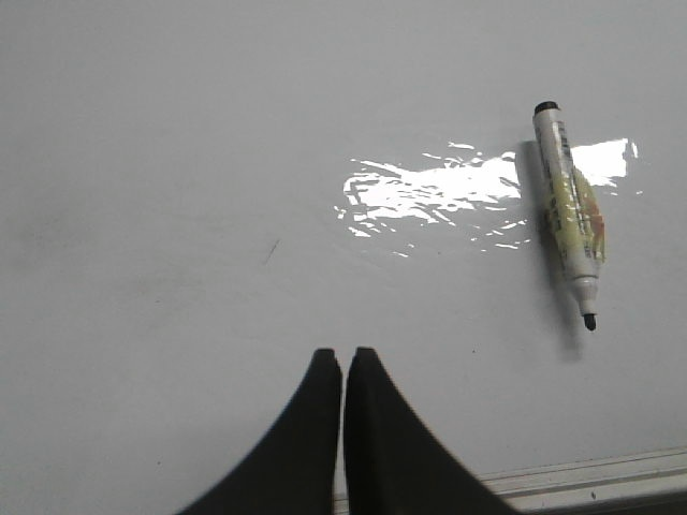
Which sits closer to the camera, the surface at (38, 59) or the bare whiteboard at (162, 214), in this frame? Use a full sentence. Checking the surface at (38, 59) against the bare whiteboard at (162, 214), the one with less depth is the bare whiteboard at (162, 214).
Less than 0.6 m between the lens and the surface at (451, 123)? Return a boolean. true
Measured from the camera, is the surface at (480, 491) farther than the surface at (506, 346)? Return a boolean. false
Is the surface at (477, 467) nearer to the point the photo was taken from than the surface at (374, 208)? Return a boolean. true
